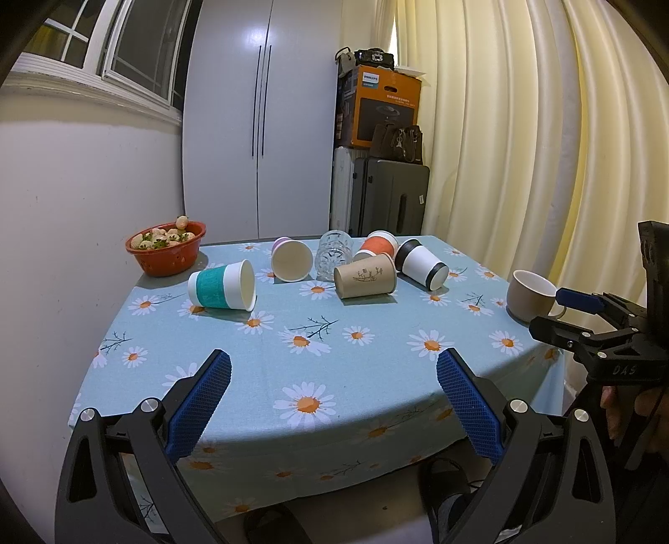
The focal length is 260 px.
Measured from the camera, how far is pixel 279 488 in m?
0.27

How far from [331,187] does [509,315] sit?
1.58 meters

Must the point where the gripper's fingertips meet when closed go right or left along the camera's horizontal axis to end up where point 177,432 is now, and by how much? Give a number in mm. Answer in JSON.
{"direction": "left", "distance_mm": 49}

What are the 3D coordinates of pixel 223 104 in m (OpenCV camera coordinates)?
(-0.709, -1.106, 1.246)

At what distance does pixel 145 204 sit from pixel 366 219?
1.17 m

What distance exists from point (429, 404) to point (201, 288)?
1.103 feet

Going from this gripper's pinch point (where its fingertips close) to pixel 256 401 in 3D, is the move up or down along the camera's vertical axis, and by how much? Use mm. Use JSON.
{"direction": "down", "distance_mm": 89}

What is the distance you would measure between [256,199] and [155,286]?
1.34 metres

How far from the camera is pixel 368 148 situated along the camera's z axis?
1421 mm

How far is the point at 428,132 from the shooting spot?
128.7 centimetres

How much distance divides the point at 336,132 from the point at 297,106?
0.33 metres

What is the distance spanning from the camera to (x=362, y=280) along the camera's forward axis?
39.9 centimetres

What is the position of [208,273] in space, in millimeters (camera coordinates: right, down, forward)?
(-185, -9, 344)

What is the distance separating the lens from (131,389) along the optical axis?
20.7cm

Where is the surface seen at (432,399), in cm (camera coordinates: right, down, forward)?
(11.0, 13.5, 25.5)

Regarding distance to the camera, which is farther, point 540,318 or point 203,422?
point 540,318

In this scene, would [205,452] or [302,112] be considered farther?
[302,112]

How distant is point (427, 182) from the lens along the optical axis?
135.2cm

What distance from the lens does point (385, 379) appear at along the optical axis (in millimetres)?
273

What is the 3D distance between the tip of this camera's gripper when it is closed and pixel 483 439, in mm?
86

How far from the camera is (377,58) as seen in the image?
1.11 m

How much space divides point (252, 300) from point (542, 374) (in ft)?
1.91

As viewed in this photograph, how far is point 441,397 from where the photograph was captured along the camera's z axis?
0.26m

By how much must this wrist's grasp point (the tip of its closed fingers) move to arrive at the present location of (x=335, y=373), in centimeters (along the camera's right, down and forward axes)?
(0.0, 7.1, 14.8)

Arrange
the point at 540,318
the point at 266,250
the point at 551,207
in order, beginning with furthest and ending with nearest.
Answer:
the point at 551,207
the point at 266,250
the point at 540,318

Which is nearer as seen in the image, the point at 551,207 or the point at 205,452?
the point at 205,452

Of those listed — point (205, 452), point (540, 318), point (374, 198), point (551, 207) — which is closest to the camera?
point (540, 318)
